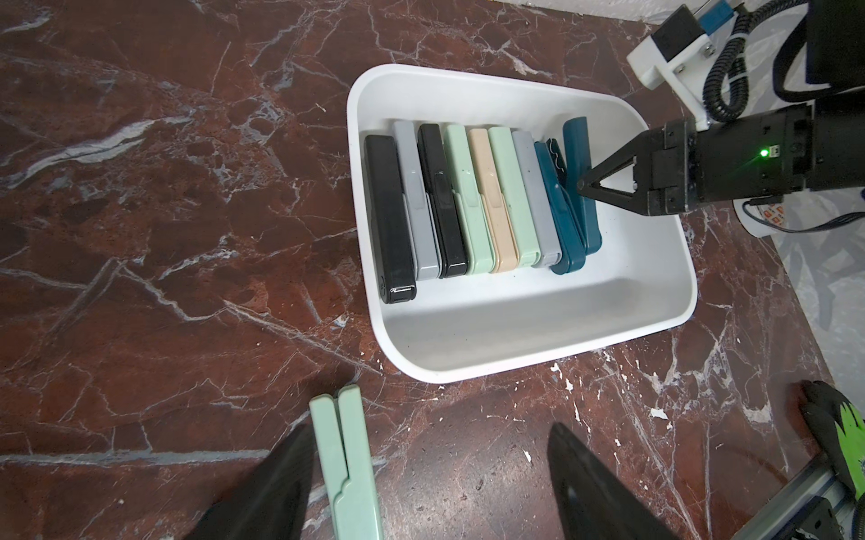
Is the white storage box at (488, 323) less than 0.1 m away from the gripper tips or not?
no
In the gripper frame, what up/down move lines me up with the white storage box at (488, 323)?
down by 0.099 m
